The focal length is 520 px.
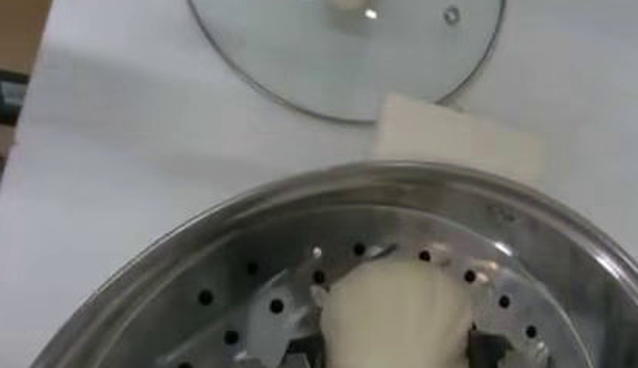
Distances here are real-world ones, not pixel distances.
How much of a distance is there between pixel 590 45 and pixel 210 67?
34.5 cm

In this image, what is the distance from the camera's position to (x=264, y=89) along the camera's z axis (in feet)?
1.378

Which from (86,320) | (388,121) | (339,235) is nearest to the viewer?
(86,320)

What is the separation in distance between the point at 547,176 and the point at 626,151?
9.0 centimetres

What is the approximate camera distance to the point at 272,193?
0.195 metres

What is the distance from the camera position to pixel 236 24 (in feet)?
1.396

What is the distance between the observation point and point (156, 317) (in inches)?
9.13

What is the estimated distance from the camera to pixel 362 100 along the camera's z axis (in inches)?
16.82

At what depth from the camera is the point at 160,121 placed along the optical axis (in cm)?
41.1

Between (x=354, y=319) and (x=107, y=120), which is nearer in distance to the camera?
(x=354, y=319)

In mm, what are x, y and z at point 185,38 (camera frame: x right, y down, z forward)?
(-102, -113, 426)

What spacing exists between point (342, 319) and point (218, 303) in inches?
2.30

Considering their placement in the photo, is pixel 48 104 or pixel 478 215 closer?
pixel 478 215

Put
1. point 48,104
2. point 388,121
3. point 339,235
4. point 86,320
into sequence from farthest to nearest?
1. point 48,104
2. point 339,235
3. point 388,121
4. point 86,320

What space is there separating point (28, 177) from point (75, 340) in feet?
0.870

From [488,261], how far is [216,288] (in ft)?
0.447

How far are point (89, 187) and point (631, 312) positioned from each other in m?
0.360

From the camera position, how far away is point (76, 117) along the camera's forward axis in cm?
40.4

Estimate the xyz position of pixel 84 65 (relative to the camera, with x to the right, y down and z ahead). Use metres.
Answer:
(-0.173, -0.087, 0.412)

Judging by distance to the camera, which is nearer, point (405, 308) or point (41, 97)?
point (405, 308)

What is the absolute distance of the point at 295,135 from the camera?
0.421 metres

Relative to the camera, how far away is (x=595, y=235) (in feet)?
0.674

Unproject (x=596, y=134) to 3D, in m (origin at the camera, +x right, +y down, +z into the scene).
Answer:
(0.256, -0.046, 0.452)
